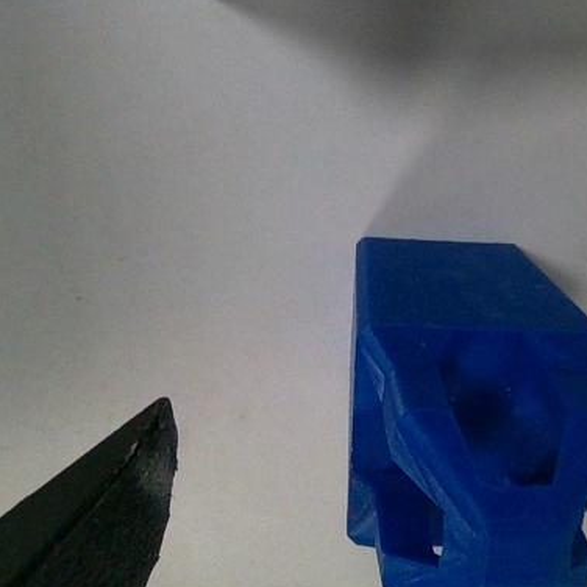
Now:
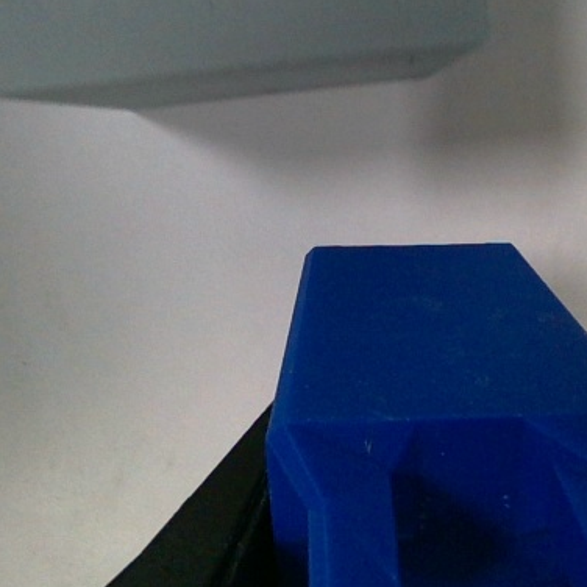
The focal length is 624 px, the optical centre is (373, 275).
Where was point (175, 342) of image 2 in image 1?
[252, 278]
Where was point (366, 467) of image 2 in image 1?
on the gripper
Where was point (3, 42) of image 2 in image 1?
out of view
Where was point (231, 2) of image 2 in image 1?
out of view
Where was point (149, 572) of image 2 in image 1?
on the gripper
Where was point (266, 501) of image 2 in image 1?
on the gripper
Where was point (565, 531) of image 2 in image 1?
on the gripper
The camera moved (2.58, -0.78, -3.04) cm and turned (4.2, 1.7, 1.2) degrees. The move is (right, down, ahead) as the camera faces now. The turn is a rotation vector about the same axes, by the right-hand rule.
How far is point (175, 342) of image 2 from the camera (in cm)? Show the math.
Same point in image 1: (252, 278)
Lens distortion: small
Corrected for the turn = (252, 278) rotated by (-4.2, -1.7, -1.2) degrees = (233, 327)
Parallax in x = 233 − 175 = 58 px
Pixels from centre = 233 − 373 = -140 px
Depth = (focal length × move right − pixels from centre × move ahead) ÷ parallax = (624 × 2.58 − (-140) × (-3.04)) ÷ 58 = (1609.92 − 425.6) ÷ 58 = 1184.32 ÷ 58 = 20.4 cm
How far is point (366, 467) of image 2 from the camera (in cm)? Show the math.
Same point in image 1: it moves with the camera, so can't triangulate
Depth by eye ≈ 6.8 cm
